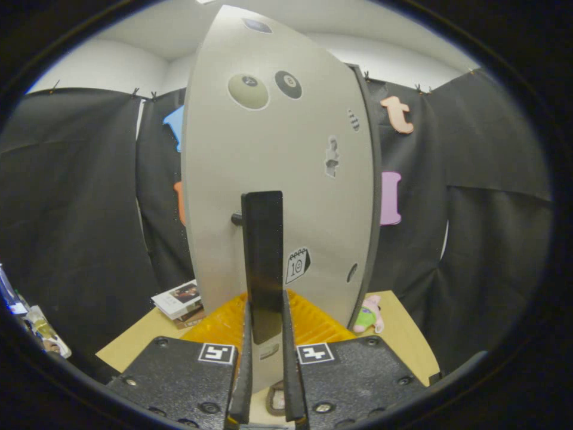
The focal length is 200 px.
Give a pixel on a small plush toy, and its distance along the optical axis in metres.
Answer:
[370, 315], 0.572 metres

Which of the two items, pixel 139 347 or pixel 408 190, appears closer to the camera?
pixel 139 347

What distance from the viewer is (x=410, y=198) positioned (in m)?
0.91

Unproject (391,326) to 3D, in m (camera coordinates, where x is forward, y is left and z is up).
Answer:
(0.575, -0.438, -0.495)

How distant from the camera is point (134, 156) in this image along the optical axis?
85.4cm

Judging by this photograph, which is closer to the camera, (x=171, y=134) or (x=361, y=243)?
(x=361, y=243)

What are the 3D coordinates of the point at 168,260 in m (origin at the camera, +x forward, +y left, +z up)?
(0.934, 0.661, -0.290)

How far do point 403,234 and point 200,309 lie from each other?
1.09m

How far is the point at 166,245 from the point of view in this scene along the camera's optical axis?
3.018 ft

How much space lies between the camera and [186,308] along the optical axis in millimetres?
577

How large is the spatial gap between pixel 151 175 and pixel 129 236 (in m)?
0.41

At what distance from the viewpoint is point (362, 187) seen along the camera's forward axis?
0.33 m

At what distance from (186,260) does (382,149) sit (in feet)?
4.06

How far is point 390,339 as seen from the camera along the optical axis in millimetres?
493

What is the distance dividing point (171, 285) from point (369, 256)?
43.41 inches

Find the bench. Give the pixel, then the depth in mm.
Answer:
[140,340], 420 mm

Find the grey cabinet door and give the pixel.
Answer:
(277, 173)

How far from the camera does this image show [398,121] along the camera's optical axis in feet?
2.76

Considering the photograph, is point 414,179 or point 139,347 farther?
point 414,179

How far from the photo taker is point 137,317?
0.77 m
